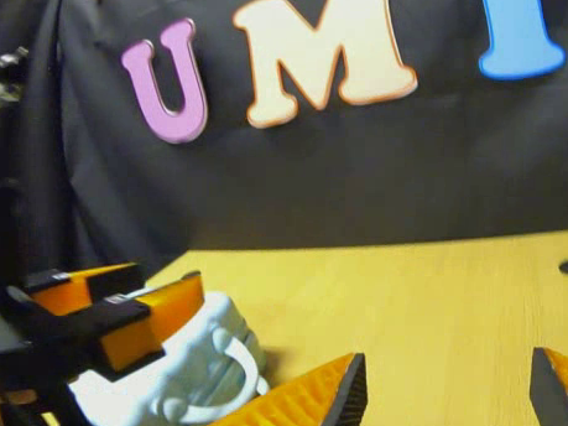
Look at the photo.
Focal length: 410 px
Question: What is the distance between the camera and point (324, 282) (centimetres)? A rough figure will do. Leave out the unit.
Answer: 76

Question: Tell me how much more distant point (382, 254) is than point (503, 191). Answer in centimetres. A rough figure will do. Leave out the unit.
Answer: 12

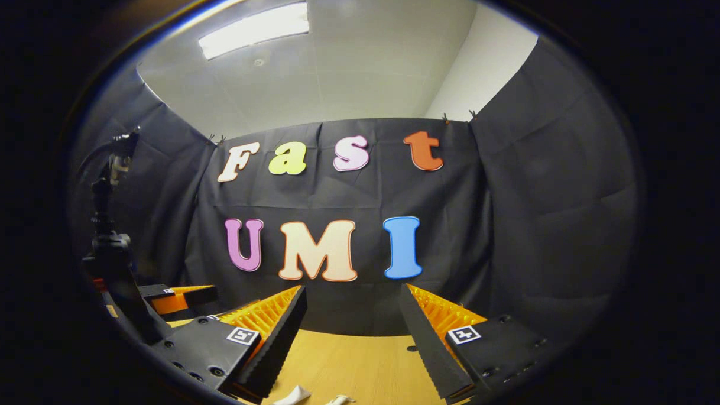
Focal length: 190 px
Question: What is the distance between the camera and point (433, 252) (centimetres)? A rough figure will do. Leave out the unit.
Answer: 76

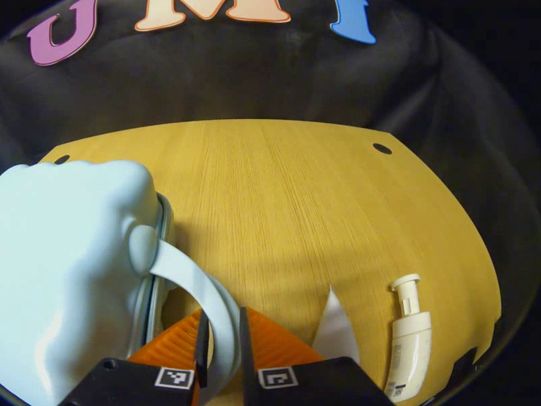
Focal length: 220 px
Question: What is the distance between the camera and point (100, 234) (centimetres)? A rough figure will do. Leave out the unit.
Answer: 9

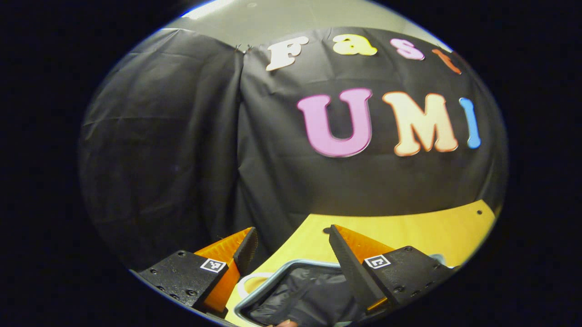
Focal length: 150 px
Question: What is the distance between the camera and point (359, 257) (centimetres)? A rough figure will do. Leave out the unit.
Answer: 7

